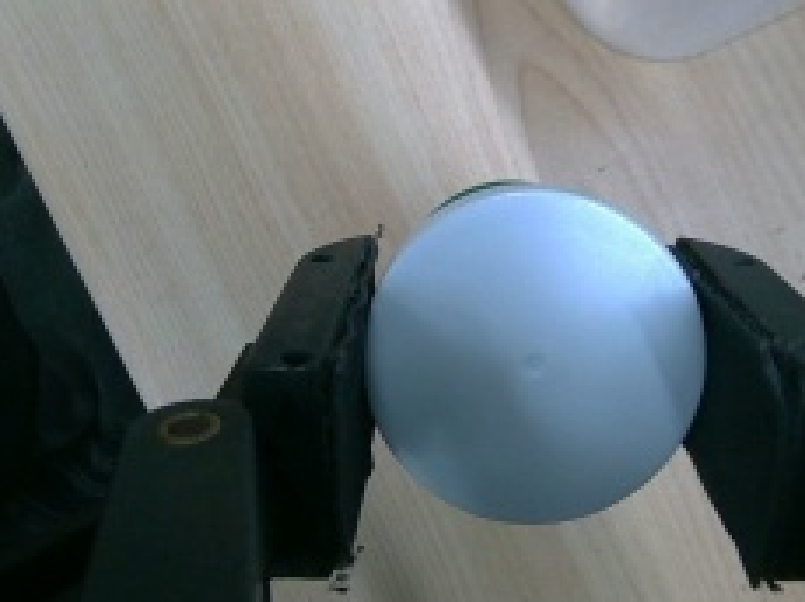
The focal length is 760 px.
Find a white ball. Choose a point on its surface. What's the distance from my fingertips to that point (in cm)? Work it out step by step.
Where the fingertips would meet: pixel (517, 292), depth ≈ 11.2 cm
White ball: pixel (530, 351), depth ≈ 8.3 cm
Ahead = object depth - fingertip depth = 8.3 - 11.2 = -2.9 cm
Right of the fingertips ≈ -0.1 cm
Down from the fingertips ≈ 0.5 cm
Straight-line distance = sqrt(ahead^2 + right^2 + down^2) = sqrt((-2.9)^2 + (-0.1)^2 + 0.5^2) = 2.9 cm
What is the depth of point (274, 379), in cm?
7.2
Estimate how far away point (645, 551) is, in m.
0.21
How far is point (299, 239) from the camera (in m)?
0.20
